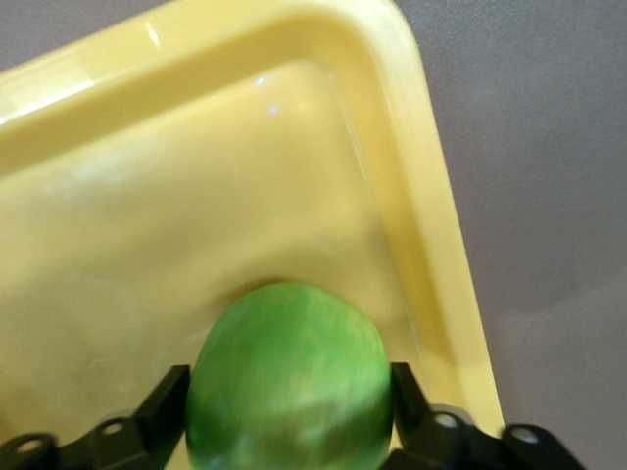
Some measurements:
Less than 0.087 metres between the lens and pixel <112, 352>?
A. Yes
B. No
-> B.
What is the depth value of pixel <522, 45>?
A. 0.14 metres
B. 0.28 metres
C. 0.04 metres
D. 0.07 metres
-> A.
Depth reading at pixel <225, 294>?
A. 0.17 metres
B. 0.29 metres
C. 0.49 metres
-> A.
Pixel <278, 96> — depth?
A. 0.14 metres
B. 0.05 metres
C. 0.08 metres
-> A.
How far is pixel <168, 299> from me, looking through this camera?
A. 0.08 metres
B. 0.17 metres
-> B.
Given pixel <137, 220> and pixel <526, 295>, return the one farther from the camera.
A. pixel <137, 220>
B. pixel <526, 295>
-> B.
need distance pixel <526, 295> to pixel <137, 220>
A. 1.62 metres
B. 0.38 metres
C. 0.18 metres
D. 0.78 metres
-> C.
What's the spatial distance between pixel <278, 96> and pixel <522, 45>?
A. 0.09 metres
B. 0.15 metres
C. 0.25 metres
-> A.
